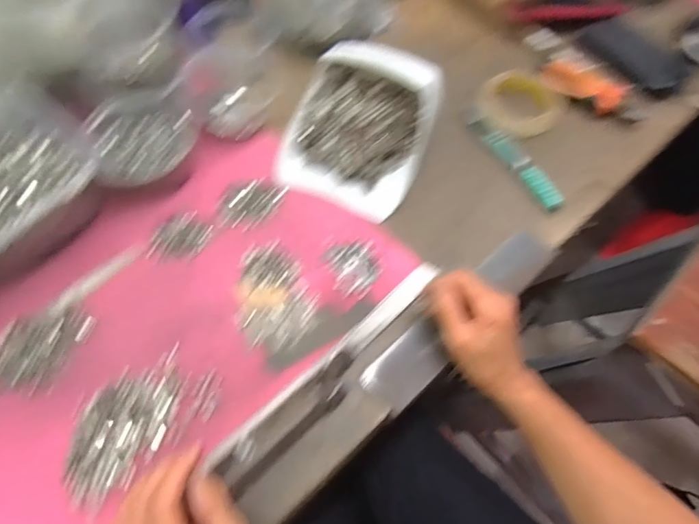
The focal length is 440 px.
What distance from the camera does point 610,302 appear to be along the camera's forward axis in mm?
936

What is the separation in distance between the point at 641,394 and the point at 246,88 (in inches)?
24.15

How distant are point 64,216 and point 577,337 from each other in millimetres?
1084

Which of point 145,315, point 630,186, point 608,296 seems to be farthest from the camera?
point 630,186

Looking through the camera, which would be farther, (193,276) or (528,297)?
(528,297)

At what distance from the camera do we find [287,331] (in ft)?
1.399

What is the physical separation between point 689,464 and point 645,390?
671 millimetres

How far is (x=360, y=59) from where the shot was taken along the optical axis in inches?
19.90

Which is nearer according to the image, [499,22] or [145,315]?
[145,315]

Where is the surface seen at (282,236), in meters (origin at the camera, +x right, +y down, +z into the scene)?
(-0.072, -0.027, 0.471)

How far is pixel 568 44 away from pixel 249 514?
0.689 metres

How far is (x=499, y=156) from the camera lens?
1.772ft

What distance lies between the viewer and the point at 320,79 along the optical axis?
524mm

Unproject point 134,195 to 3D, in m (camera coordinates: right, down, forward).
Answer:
(-0.239, -0.074, 0.493)

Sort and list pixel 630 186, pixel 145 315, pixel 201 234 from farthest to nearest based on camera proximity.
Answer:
1. pixel 630 186
2. pixel 201 234
3. pixel 145 315

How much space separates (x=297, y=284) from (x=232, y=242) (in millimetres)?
86

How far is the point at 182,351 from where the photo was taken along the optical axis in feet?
1.344

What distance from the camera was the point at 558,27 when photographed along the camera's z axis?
62.9cm

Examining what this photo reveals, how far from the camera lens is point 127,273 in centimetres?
44.9

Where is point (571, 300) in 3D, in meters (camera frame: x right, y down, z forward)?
(0.504, 0.088, 1.009)

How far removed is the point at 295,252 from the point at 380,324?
0.387 ft

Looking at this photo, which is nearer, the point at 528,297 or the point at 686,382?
the point at 686,382

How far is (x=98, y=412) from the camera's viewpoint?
381mm
